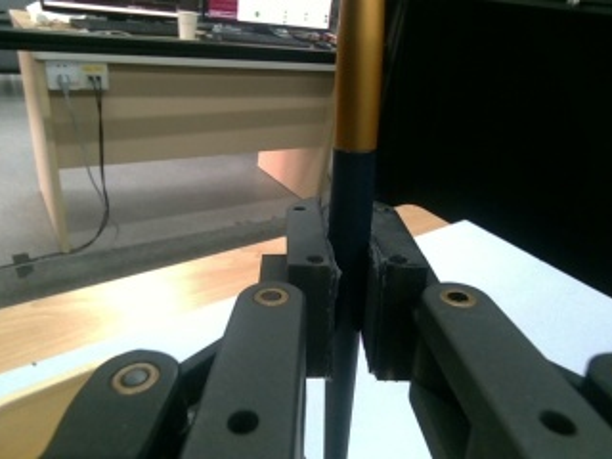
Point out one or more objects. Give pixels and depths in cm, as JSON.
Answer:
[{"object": "dark blue shaft", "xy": [350, 230], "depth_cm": 8.9}]

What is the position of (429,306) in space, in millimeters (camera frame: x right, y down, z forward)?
(22, 14, 73)

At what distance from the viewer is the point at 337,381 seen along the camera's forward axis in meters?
0.10

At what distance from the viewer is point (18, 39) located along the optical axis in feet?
2.92

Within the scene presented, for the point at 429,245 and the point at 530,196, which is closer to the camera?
the point at 429,245

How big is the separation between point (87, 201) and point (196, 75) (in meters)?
0.85

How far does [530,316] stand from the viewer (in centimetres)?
47.2

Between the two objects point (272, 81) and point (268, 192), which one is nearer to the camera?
point (272, 81)

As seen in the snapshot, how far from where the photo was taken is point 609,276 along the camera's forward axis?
0.82 meters

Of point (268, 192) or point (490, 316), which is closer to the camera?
point (490, 316)

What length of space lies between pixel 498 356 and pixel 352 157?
0.04m

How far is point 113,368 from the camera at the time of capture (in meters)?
0.06

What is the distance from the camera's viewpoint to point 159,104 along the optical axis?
1460mm

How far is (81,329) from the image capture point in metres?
0.38

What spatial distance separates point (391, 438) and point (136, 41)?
113.0 centimetres

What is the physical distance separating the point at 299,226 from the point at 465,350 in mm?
47

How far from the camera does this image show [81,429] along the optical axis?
0.164 feet

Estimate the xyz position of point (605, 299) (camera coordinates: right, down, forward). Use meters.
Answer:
(0.373, 0.087, 0.522)
